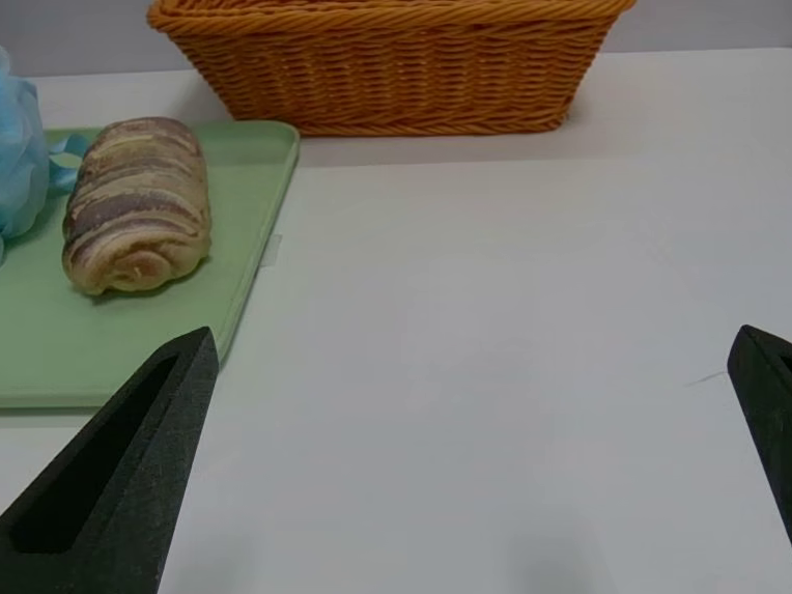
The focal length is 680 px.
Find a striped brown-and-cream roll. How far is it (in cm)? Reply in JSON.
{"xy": [138, 226], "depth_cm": 29.7}
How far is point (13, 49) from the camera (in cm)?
58.2
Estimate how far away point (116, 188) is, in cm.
31.2
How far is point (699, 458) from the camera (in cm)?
23.1
